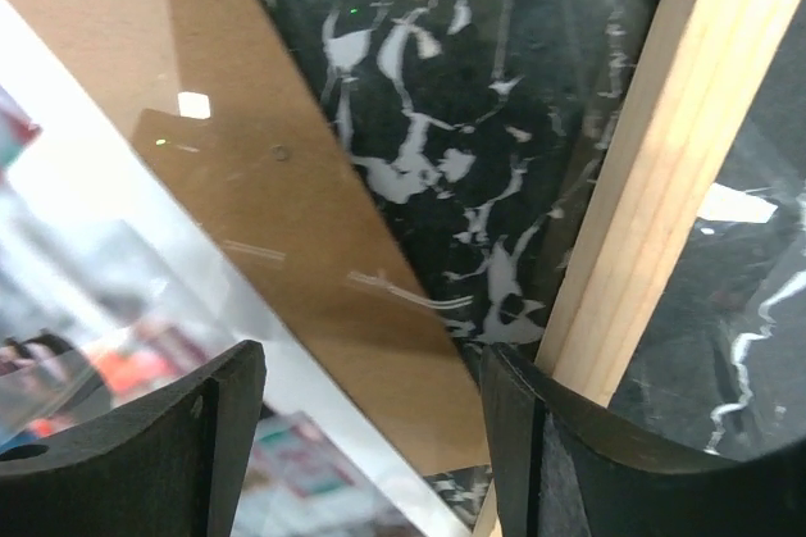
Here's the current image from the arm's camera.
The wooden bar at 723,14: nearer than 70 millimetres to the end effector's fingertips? No
